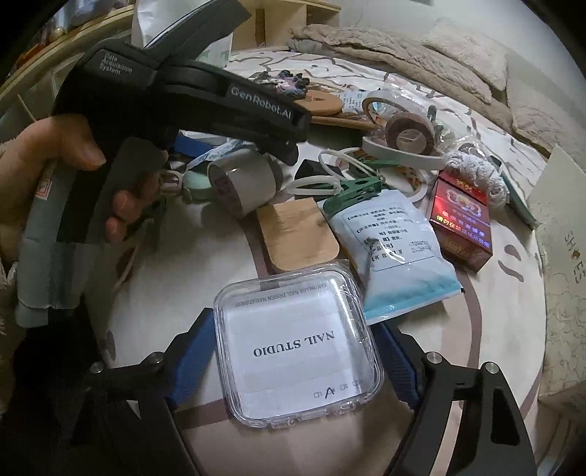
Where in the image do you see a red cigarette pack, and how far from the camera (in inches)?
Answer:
x=461, y=227, 4.9 inches
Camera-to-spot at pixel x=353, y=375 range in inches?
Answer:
3.5 inches
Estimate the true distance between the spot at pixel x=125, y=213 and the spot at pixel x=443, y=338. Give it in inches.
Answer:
7.2 inches
